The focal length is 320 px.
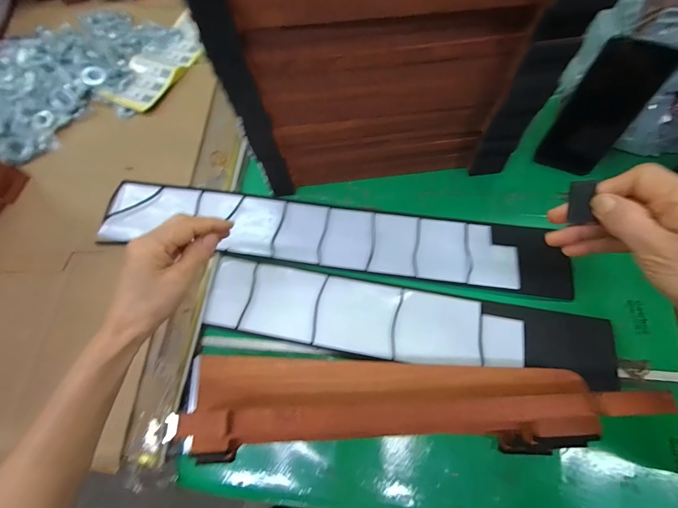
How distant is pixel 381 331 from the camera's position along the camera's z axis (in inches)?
15.26

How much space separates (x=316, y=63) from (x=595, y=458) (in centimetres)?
49.7

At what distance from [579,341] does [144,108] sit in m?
0.733

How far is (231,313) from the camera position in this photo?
0.406 metres

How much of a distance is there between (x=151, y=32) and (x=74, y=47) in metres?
0.138

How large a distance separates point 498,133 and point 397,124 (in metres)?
0.144

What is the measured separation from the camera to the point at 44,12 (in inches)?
26.67

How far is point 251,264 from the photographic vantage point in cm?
43.1

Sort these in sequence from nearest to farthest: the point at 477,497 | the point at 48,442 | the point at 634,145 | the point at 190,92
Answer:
1. the point at 48,442
2. the point at 477,497
3. the point at 634,145
4. the point at 190,92

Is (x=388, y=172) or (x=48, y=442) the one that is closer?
(x=48, y=442)

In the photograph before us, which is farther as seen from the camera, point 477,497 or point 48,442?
point 477,497

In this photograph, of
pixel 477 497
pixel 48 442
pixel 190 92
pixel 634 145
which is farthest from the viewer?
pixel 190 92

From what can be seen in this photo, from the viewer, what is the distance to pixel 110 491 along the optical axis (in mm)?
867

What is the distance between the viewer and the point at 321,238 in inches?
17.41

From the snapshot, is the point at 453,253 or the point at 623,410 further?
the point at 453,253

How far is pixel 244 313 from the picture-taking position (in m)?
0.407

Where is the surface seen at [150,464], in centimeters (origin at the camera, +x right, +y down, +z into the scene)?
(-20.5, 22.9, 34.2)

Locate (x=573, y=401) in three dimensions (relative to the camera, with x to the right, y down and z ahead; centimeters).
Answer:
(17.0, 10.7, 22.9)

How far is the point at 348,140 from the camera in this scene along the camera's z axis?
16.77 inches

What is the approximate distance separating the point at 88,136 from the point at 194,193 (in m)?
0.242

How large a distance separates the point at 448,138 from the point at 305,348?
33.4 centimetres

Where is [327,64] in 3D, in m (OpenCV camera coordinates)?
(-0.011, -0.189, 0.314)

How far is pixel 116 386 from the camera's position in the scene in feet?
0.827
